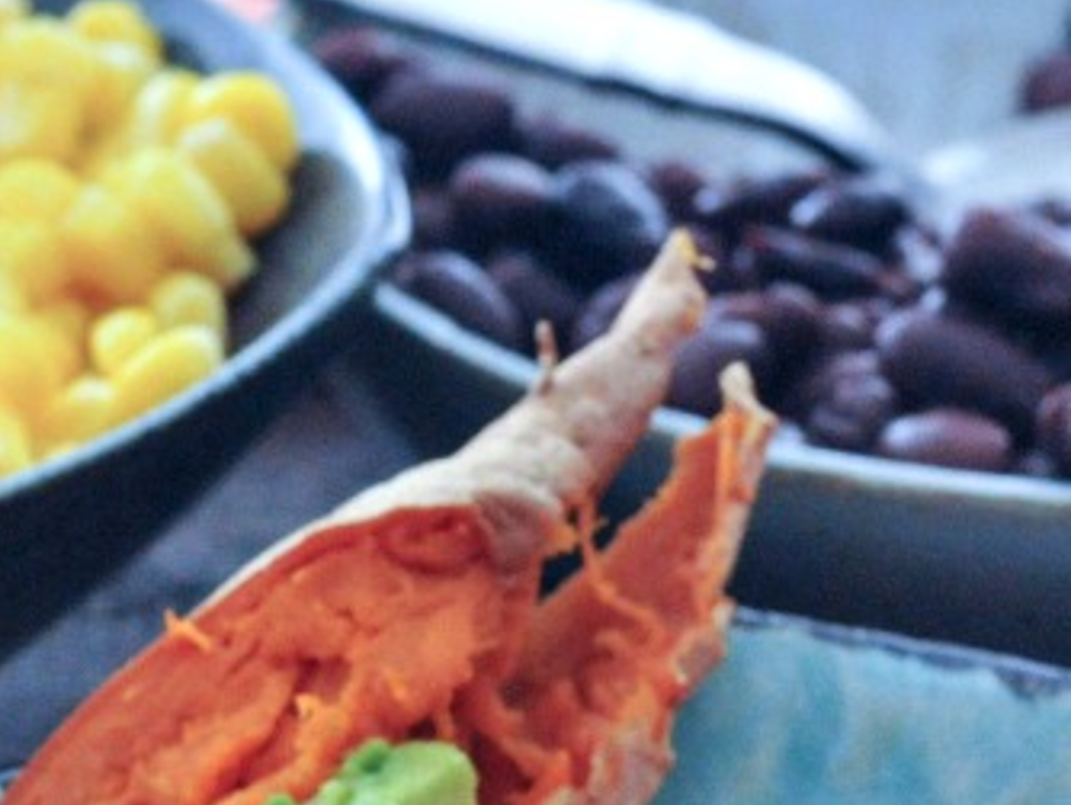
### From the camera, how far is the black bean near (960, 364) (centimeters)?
around 46.6 centimeters

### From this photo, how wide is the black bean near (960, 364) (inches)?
around 0.4 inches

